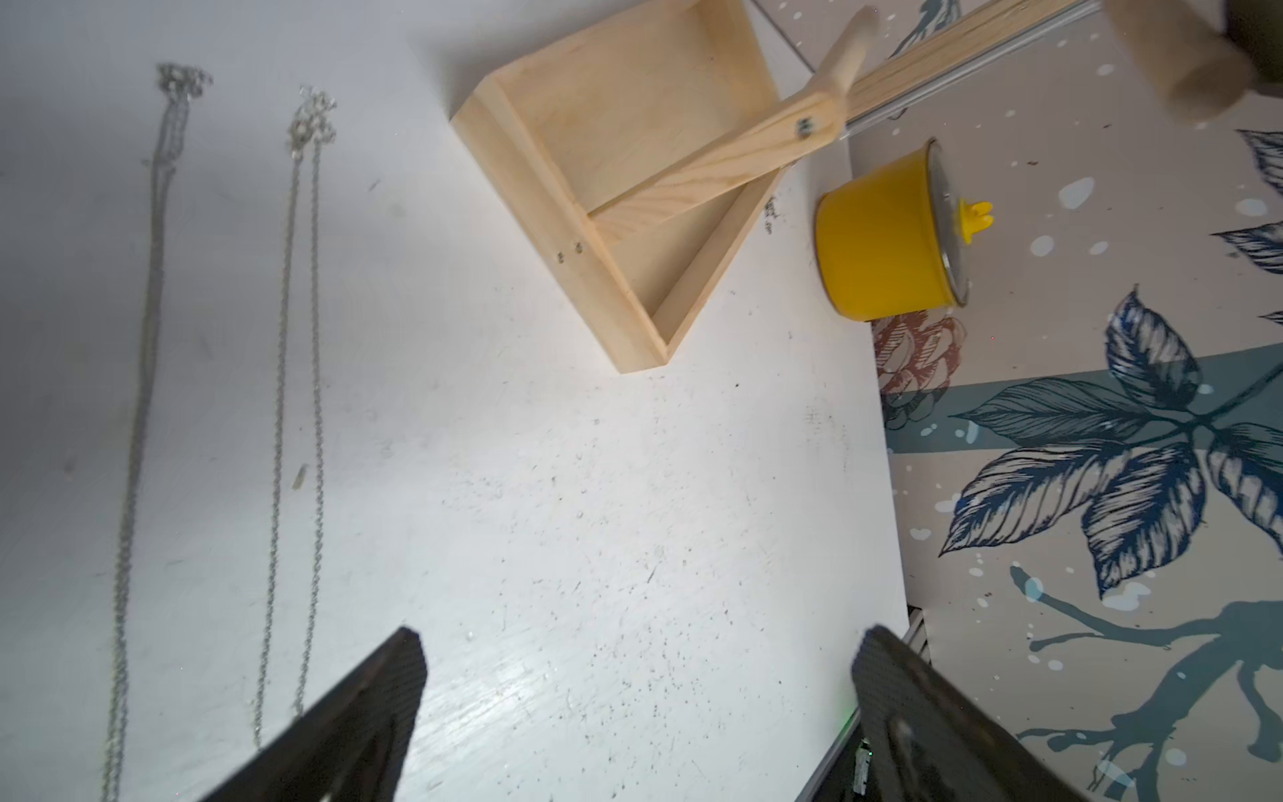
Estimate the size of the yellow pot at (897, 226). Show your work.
Actual size: about 15.3 cm
Edge pixels: (870, 174), (939, 306)
Size in pixels = sqrt((939 - 870)^2 + (306 - 174)^2) = 149 px
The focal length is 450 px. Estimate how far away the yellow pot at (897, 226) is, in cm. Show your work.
Distance = focal length * actual size / size in pixels = 450 * 15.3 / 149 = 46.2 cm
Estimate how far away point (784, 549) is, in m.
0.397
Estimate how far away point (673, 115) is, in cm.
34.4
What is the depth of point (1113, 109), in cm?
52.1
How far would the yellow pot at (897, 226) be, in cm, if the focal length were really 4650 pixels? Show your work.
Distance = focal length * actual size / size in pixels = 4650 * 15.3 / 149 = 477.5 cm
